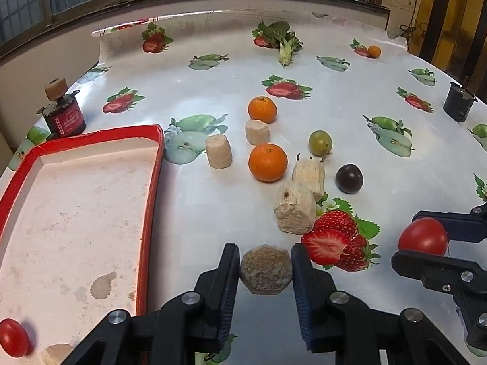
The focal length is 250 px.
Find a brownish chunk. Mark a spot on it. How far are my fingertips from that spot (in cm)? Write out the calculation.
Where the fingertips would meet: pixel (263, 252), depth ≈ 13.1 cm
Brownish chunk: pixel (266, 269), depth ≈ 10.9 cm
Ahead = object depth - fingertip depth = 10.9 - 13.1 = -2.2 cm
Right of the fingertips ≈ 0.1 cm
Down from the fingertips ≈ 0.2 cm
Distance = √(ahead² + right² + down²) = √((-2.2)² + 0.1² + 0.2²) = 2.2 cm
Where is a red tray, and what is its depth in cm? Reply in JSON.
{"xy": [152, 205], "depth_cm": 19.0}
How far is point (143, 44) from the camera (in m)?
0.47
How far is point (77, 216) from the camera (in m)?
0.19
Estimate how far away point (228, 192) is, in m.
0.23
